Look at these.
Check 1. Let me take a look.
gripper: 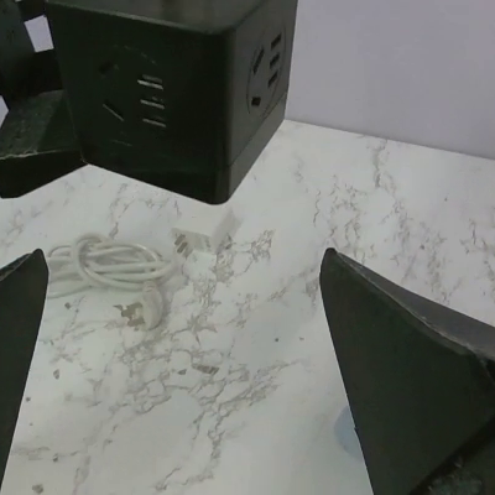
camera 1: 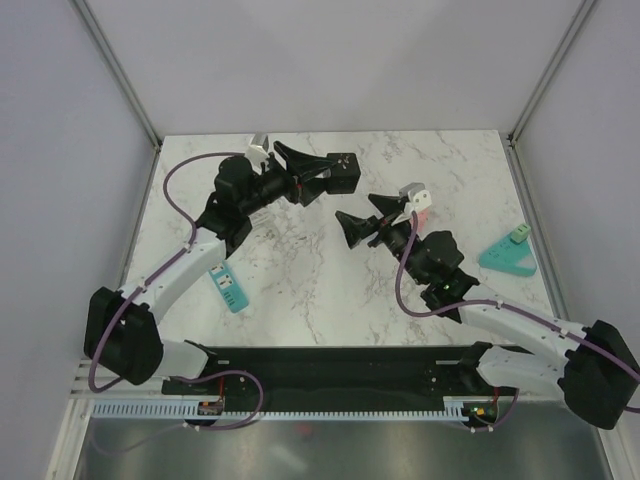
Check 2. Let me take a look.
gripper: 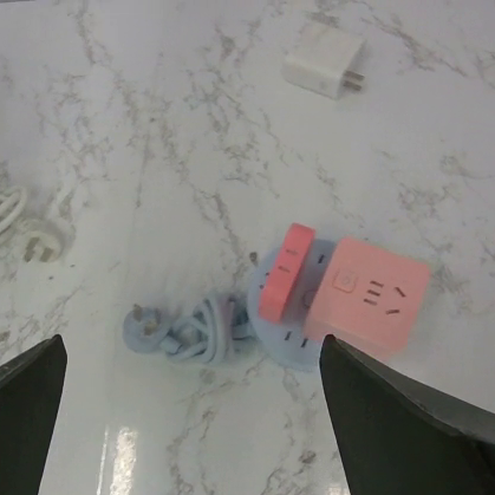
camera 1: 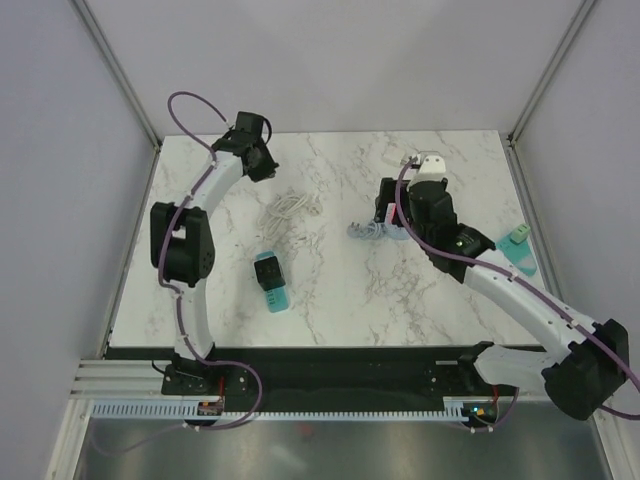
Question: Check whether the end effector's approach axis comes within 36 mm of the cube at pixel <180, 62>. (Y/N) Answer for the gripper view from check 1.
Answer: N

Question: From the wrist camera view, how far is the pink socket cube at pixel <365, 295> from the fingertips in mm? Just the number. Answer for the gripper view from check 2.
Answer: 171

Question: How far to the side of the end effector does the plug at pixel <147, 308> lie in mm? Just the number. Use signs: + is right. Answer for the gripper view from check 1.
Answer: -38

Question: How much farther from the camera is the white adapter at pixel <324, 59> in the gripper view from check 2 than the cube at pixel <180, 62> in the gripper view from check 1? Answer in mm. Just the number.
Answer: 295

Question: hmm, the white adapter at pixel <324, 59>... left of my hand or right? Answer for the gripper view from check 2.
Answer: right

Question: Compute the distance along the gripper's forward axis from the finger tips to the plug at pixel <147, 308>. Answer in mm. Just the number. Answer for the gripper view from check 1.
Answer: 147

